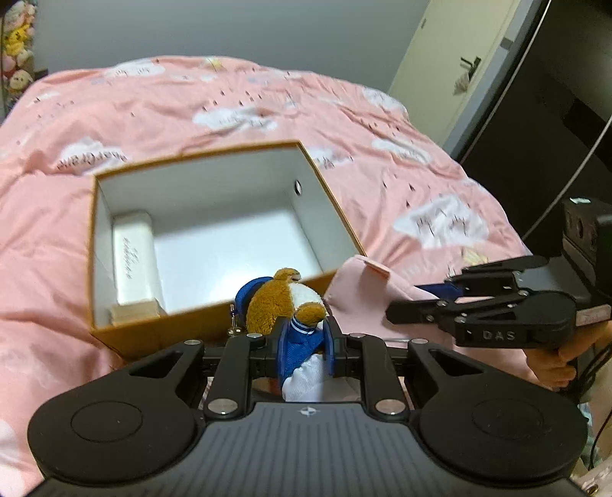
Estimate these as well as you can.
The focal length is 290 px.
From this vantage point, how far off is the spot at pixel (x=111, y=183)?
=> roughly 0.31 m
Is the spot at pixel (x=533, y=181) nearer the camera than the spot at pixel (x=457, y=338) is?
=> no
Distance from camera: which is greater, the spot at pixel (x=430, y=375) or the spot at pixel (x=229, y=75)?
=> the spot at pixel (x=229, y=75)
How far from the camera would you say the spot at pixel (x=161, y=330) is?
=> roughly 0.24 m
